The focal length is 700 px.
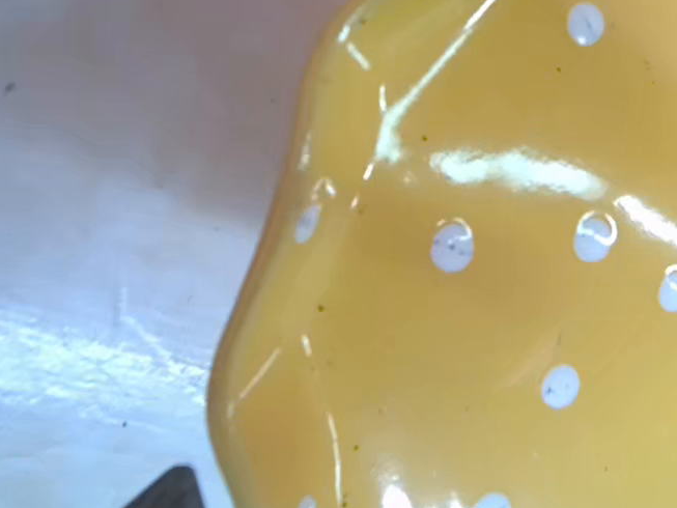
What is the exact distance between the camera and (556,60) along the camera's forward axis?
0.382 feet

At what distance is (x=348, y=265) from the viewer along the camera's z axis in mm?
121

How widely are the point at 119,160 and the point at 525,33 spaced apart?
0.10m

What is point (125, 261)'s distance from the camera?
7.52 inches

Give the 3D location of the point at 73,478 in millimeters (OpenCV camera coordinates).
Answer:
(-59, 47, 208)

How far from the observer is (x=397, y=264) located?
12.2 centimetres

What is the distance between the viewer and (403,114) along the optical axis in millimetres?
115

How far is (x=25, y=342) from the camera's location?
0.19 meters

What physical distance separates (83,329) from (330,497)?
3.49 inches

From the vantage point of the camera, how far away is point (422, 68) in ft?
0.37

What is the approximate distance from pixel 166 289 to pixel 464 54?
11.0 centimetres

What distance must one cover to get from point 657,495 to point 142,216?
0.430ft

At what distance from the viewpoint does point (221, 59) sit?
18.0 centimetres

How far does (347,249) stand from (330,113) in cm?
2.3

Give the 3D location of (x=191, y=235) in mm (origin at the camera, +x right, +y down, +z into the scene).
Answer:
(-34, -6, 195)

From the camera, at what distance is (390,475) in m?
0.13

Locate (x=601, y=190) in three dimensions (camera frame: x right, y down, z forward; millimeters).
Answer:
(49, -10, 125)

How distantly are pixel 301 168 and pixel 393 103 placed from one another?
1.8 cm
